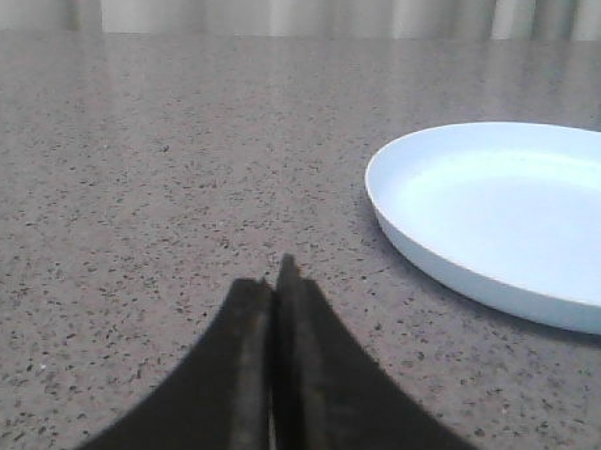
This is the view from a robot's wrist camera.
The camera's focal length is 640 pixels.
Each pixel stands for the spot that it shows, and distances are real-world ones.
measured distance point (481,208) to point (89,260): 0.194 m
point (160,186) distance from lens: 0.344 m
farther item, point (89,260) vs point (481,208): point (481,208)
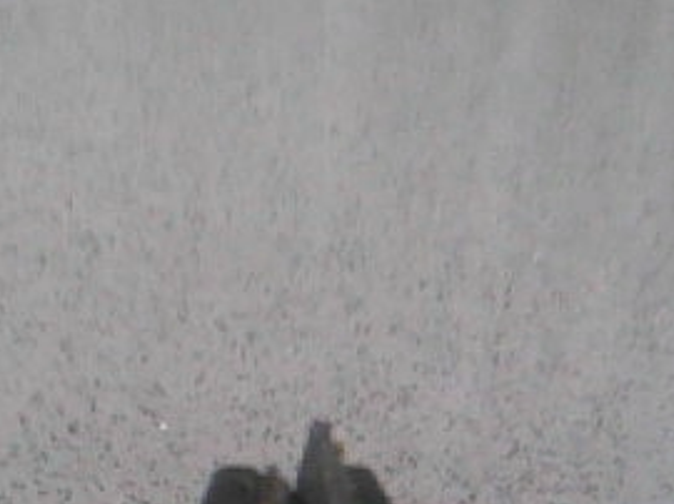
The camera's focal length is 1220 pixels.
measured distance point (131,462) to point (348,305): 0.108 m
point (348,305) distance from lens: 0.435 m
farther item, point (637,492) vs point (378,153): point (378,153)
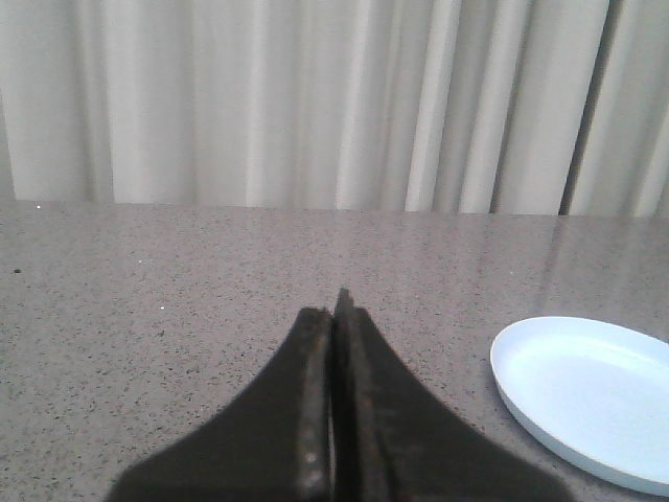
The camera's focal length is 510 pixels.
measured distance point (46,435) to point (626,155): 0.825 m
point (341,394) distance from lens: 0.094 m
farther item, point (643,328) vs point (510,85): point (510,85)
